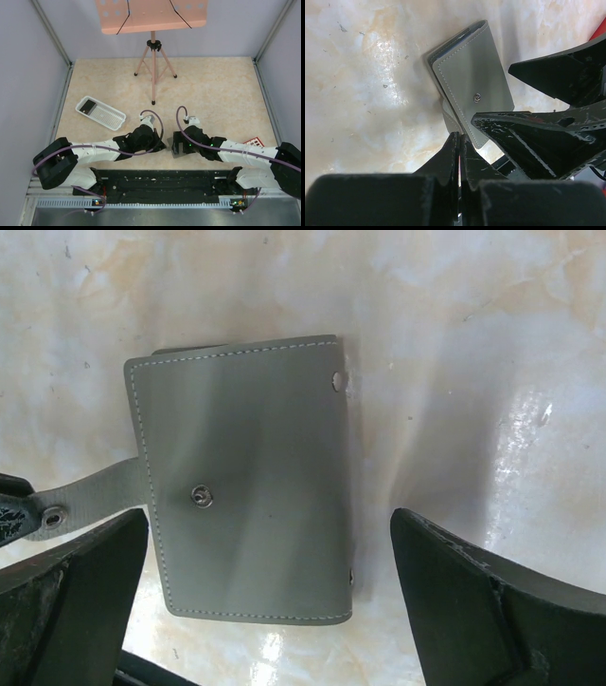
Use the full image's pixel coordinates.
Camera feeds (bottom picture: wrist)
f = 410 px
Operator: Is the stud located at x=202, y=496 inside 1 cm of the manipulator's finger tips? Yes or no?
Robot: no
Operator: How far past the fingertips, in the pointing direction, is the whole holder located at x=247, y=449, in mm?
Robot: ~15 mm
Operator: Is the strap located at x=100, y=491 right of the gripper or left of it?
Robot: left
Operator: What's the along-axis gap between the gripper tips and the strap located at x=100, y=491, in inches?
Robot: ~0.4 in
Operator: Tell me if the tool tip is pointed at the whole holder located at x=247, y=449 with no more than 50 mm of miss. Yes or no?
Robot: yes
